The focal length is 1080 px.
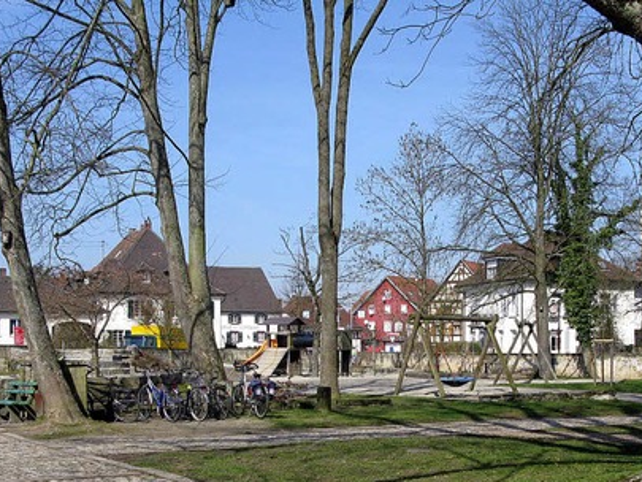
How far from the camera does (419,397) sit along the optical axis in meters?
24.5

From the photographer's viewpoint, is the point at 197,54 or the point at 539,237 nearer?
the point at 197,54

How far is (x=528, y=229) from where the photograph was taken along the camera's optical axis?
38.6m

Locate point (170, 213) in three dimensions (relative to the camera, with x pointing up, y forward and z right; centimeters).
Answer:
(53, 2085, -287)

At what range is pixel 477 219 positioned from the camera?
37853 mm

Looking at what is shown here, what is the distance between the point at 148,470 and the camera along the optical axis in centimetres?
1144

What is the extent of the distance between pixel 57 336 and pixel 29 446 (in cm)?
3761

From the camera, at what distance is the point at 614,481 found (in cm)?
900

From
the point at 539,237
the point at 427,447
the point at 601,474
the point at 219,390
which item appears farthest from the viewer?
the point at 539,237

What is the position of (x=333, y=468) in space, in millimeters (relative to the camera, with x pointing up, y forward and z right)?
(-2395, 11415, 134)

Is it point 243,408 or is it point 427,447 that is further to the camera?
point 243,408

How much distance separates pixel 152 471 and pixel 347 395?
494 inches

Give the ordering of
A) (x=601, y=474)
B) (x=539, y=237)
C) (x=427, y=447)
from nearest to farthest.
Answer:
(x=601, y=474) < (x=427, y=447) < (x=539, y=237)

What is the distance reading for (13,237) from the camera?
56.6 ft

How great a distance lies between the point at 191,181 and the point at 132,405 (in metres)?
4.61

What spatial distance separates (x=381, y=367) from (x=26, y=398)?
35333 mm

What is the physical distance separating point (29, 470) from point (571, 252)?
32337 mm

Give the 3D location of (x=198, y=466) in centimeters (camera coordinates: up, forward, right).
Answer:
(-243, 1174, -131)

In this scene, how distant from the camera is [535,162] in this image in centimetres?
3867

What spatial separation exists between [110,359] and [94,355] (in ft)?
13.1

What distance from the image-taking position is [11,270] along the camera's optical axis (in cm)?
1732

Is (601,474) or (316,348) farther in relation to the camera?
(316,348)

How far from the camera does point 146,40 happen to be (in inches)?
802
